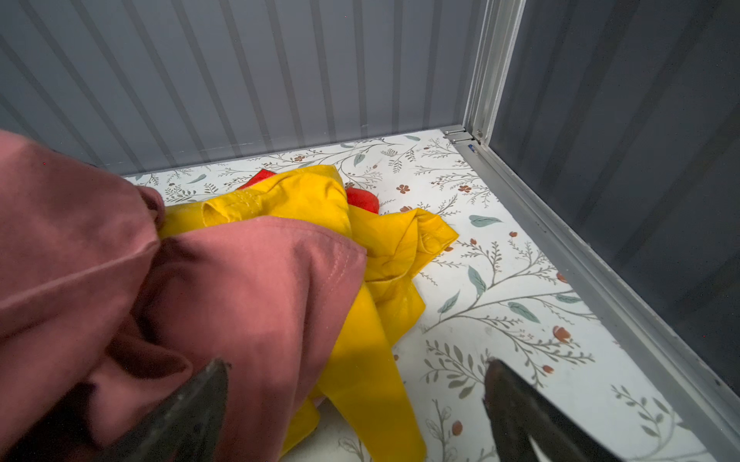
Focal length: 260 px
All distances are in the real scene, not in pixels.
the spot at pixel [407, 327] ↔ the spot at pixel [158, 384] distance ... 16 centimeters.
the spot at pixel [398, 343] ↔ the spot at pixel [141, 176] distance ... 45 centimeters.
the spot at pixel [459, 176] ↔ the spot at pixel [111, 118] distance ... 52 centimeters.
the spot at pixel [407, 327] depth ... 20 centimeters.
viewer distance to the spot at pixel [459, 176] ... 34 centimeters.
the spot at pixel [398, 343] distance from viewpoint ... 20 centimeters.
